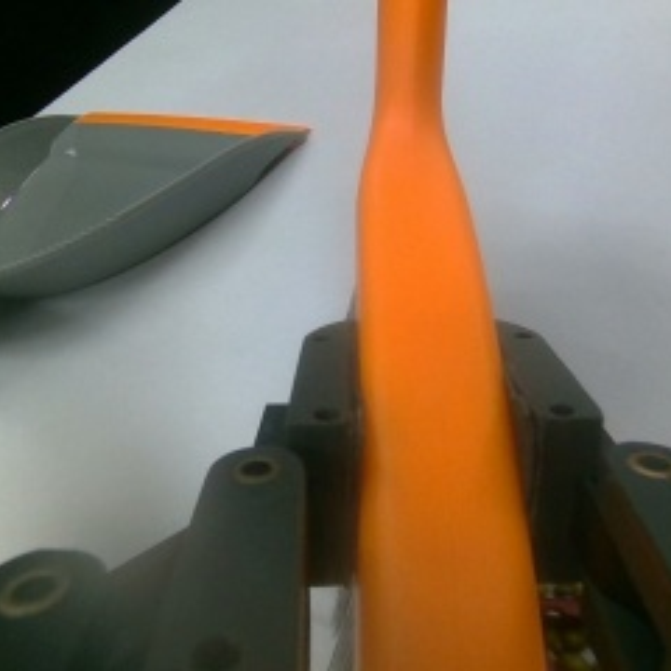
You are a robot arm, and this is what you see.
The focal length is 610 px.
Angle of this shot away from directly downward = 45 degrees
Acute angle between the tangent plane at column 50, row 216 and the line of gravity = 87 degrees
